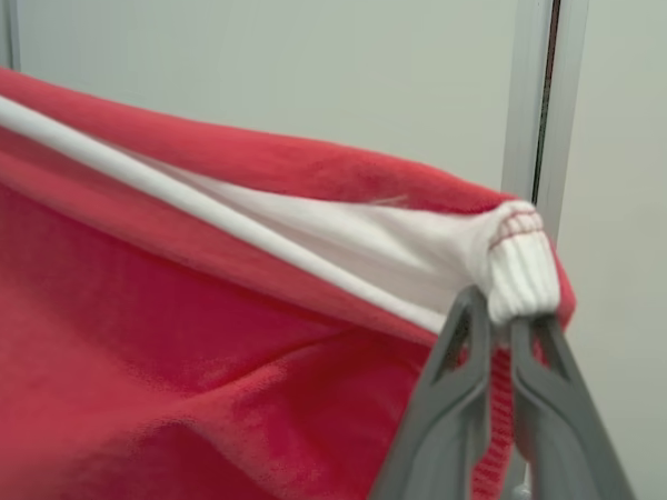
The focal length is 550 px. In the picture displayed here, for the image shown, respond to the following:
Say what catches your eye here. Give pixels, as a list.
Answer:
- garment [106, 359]

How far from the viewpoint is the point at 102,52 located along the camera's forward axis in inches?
32.45

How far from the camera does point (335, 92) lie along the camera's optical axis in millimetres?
641

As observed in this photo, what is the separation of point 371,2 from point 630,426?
0.546 meters

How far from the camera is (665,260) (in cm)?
47.6

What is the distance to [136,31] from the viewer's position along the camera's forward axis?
0.785m

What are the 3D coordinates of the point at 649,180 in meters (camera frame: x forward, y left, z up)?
(0.474, -0.300, 0.068)

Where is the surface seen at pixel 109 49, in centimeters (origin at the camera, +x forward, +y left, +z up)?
(81.7, 28.5, 26.4)

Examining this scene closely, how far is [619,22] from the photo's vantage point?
457 millimetres

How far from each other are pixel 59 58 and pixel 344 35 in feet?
1.471

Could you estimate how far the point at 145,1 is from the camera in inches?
30.21

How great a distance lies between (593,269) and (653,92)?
0.181 m

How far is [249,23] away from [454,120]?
0.281 metres

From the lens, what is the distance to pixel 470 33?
538 millimetres

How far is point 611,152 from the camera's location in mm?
485
